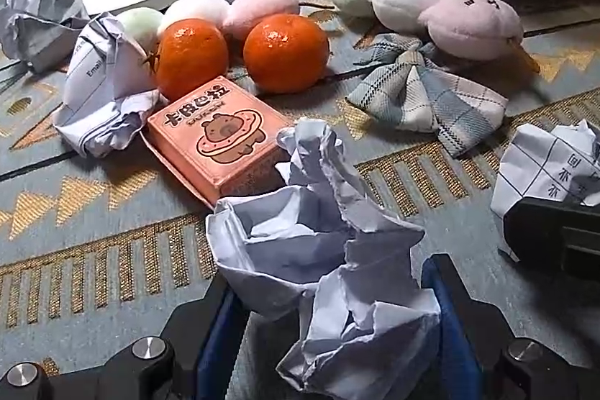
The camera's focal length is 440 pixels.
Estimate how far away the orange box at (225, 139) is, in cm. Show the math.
Actual span ≈ 4.4 cm
Edges: (183, 183), (262, 102)
Span in pixels = √((262 − 183)² + (183 − 102)²) = 113 px
Depth = focal length × actual span / span in pixels = 440 × 4.4 / 113 = 17.1 cm
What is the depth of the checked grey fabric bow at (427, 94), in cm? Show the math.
Actual span ≈ 5.7 cm
Edges: (376, 68), (496, 129)
Span in pixels = √((496 − 376)² + (129 − 68)²) = 135 px
Depth = focal length × actual span / span in pixels = 440 × 5.7 / 135 = 18.6 cm
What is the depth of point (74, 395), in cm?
6.5
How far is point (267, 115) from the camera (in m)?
0.17
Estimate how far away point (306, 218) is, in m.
0.11
